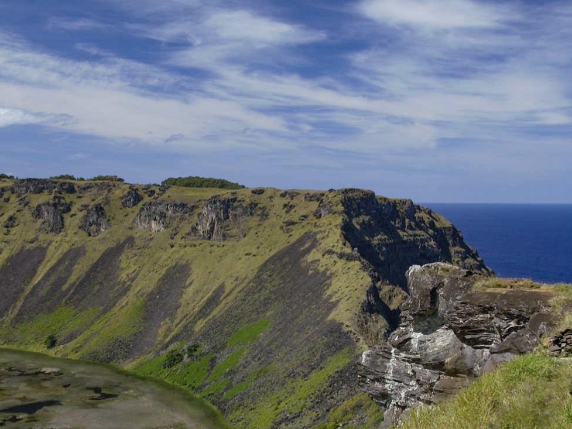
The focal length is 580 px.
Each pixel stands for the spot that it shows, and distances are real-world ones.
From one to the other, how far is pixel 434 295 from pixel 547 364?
7358mm

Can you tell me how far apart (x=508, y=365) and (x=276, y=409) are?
54.3 m

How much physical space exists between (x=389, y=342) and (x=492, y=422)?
10.2m

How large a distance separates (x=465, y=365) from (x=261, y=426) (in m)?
48.6

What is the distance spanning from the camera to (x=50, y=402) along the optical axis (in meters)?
73.9

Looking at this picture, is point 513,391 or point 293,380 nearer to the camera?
point 513,391

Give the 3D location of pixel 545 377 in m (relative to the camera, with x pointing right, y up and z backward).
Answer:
(6.62, -4.19, -14.38)

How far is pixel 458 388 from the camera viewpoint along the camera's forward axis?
18635mm

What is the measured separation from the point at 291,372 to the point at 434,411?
57545mm

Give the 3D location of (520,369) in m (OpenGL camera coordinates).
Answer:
(6.22, -4.14, -14.95)

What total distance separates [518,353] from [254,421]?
5307 centimetres

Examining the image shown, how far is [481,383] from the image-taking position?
1535 centimetres

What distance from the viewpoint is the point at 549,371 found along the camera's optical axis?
1447 cm

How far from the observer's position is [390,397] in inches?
872

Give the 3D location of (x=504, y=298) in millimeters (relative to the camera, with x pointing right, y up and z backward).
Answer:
(7514, -2958, -19671)

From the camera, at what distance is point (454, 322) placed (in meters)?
20.3

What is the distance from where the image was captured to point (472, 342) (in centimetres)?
1997

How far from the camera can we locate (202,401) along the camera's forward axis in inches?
3028

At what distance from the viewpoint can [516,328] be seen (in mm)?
19070
